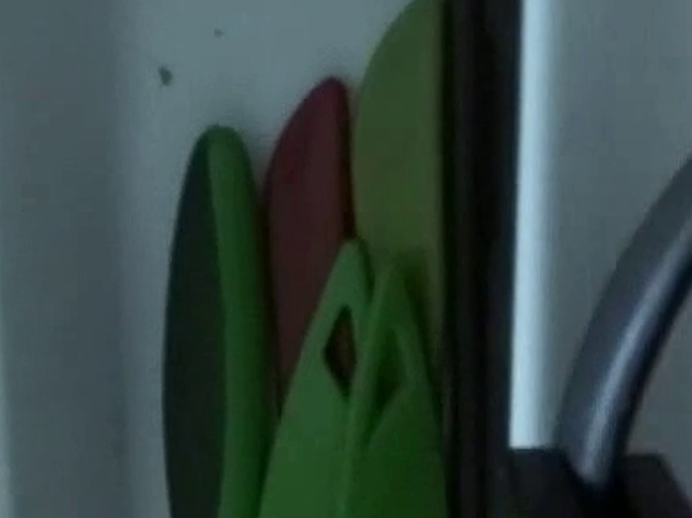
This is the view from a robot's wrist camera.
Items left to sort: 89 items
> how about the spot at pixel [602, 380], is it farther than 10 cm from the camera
yes
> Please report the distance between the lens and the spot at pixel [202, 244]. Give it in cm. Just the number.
25.3
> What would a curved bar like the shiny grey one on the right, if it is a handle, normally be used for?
gripping or pulling
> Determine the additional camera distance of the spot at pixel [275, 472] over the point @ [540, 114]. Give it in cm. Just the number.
5.9
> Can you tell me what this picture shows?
It is a dim, blurry view of several rounded and pointed green, dark and red objects grouped beside a dark vertical strip, with a curved grey bar to the right, against a pale background.
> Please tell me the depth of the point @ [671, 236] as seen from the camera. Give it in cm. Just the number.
16.1
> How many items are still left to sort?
There are 89 items left to sort.
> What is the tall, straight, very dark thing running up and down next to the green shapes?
It is a dark vertical strip or bar, though exactly what it belongs to isn't clear.
